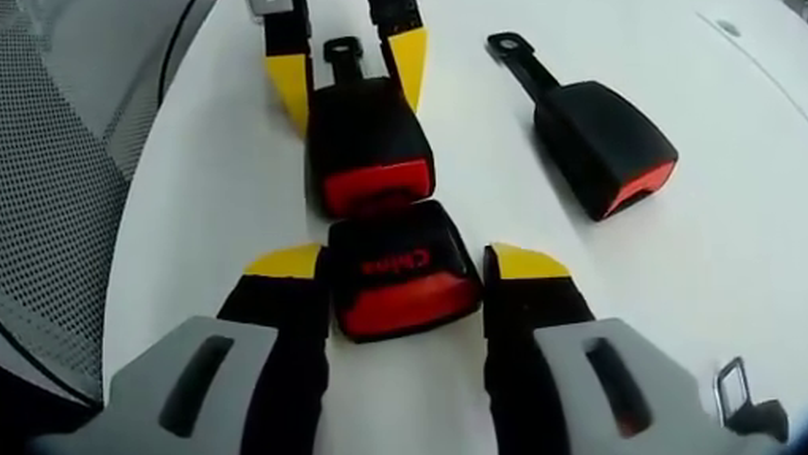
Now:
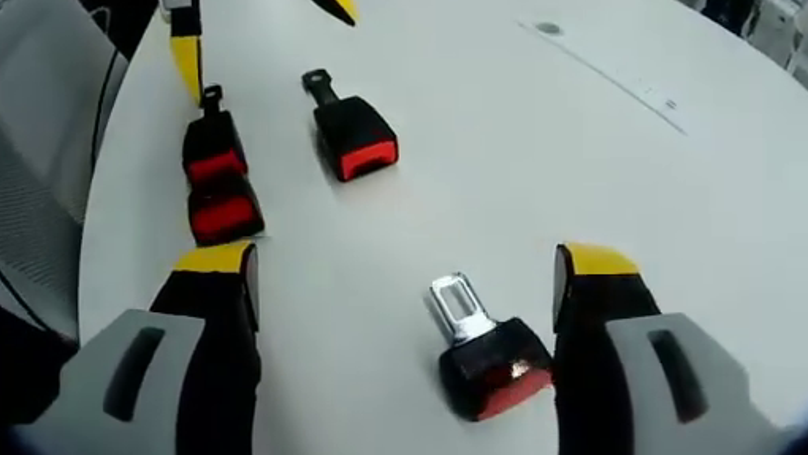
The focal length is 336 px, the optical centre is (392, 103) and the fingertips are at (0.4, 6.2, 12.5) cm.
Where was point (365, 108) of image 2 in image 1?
[621, 103]
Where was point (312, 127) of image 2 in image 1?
[527, 116]
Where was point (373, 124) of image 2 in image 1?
[648, 131]
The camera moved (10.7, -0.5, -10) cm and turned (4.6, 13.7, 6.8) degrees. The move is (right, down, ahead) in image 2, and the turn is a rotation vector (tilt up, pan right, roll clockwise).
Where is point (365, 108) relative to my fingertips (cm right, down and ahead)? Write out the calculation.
In image 1: (621, 103)
Lens distortion: too large to triangulate
Depth by eye ≈ 26.8 cm
Right of the camera = (x − centre x) × depth ÷ focal length = (365 − 392) × 26.8 ÷ 336 = -2.2 cm
Down from the camera = (y − centre y) × depth ÷ focal length = (108 − 103) × 26.8 ÷ 336 = 0.4 cm
From the fingertips = (right, down, depth) − fingertips = (-2.2, 0.4, 26.8) − (0.4, 6.2, 12.5) = (-2.6, -5.8, 14.3) cm
Is that point where the fingertips would close? no
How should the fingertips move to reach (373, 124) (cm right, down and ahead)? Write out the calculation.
In image 1: (648, 131)
Lens distortion: too large to triangulate
Depth by eye ≈ 25.1 cm
Right of the camera = (x − centre x) × depth ÷ focal length = (373 − 392) × 25.1 ÷ 336 = -1.4 cm
Down from the camera = (y − centre y) × depth ÷ focal length = (124 − 103) × 25.1 ÷ 336 = 1.6 cm
From the fingertips = (right, down, depth) − fingertips = (-1.4, 1.6, 25.1) − (0.4, 6.2, 12.5) = (-1.8, -4.6, 12.6) cm
Is that point where the fingertips would close? no
